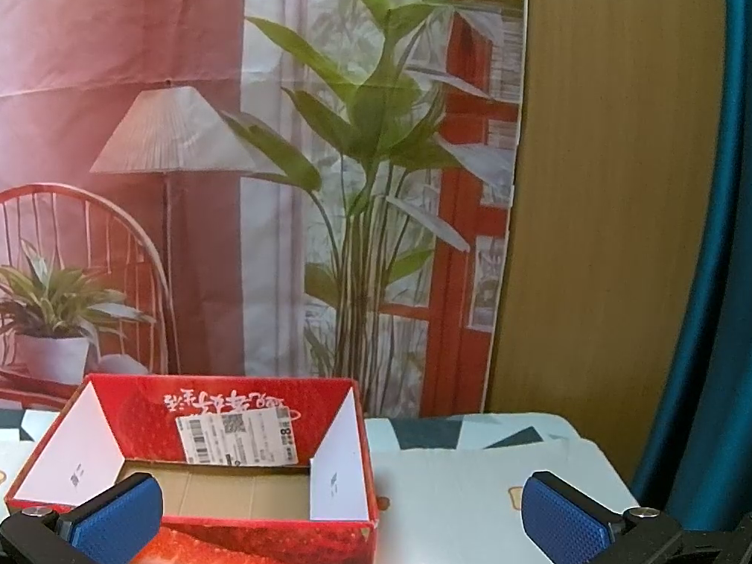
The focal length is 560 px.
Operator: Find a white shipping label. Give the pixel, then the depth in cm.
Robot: (234, 435), 61.7 cm
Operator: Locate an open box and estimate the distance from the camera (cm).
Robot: (190, 481), 62.0 cm
